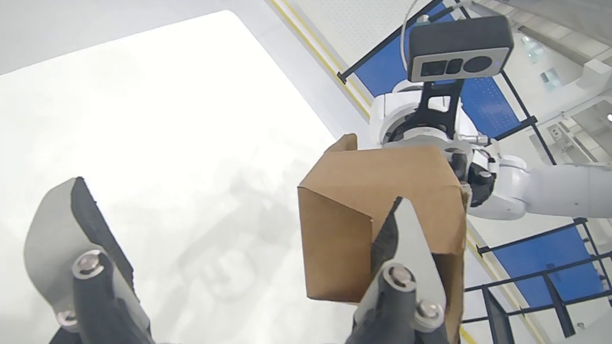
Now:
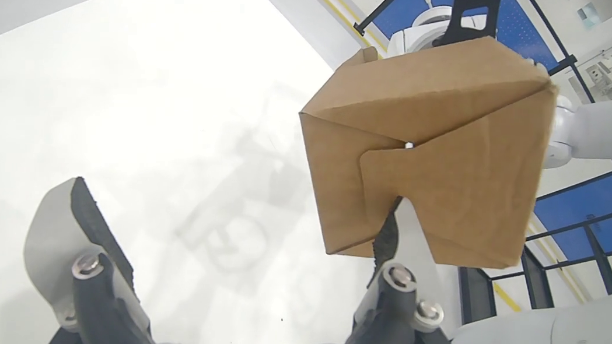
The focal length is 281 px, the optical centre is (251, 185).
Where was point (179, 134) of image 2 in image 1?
[182, 169]
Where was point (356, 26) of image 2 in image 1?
[339, 75]
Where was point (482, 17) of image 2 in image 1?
[446, 100]
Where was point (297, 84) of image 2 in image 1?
[288, 129]
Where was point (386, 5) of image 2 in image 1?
[368, 58]
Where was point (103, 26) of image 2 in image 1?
[121, 65]
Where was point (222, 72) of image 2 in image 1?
[223, 113]
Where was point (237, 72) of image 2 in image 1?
[236, 115]
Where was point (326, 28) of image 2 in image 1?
[312, 74]
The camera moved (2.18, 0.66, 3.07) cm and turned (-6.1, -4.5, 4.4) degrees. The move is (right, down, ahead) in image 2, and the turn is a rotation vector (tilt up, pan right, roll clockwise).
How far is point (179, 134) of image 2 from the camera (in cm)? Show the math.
Match in image 1: (182, 169)
Lens distortion: small
With the camera's turn undone = (182, 169) rotated by (6.1, 4.5, -4.4) degrees = (202, 144)
Disparity in x = 202 - 179 = 23 px
Pixels from centre = 202 - 251 = -49 px
Depth = (focal length * move right - pixels from centre * move ahead) / disparity = (281 * 2.18 - (-49) * 3.07) / 23 = (612.58 - (-150.43)) / 23 = 763.01 / 23 = 33.2 cm
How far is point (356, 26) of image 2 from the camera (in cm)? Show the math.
Match in image 1: (339, 75)
Lens distortion: small
With the camera's turn undone = (339, 75) rotated by (6.1, 4.5, -4.4) degrees = (358, 27)
Disparity in x = 358 - 356 = 2 px, too small to triangulate
Estimated depth: about 262.9 cm
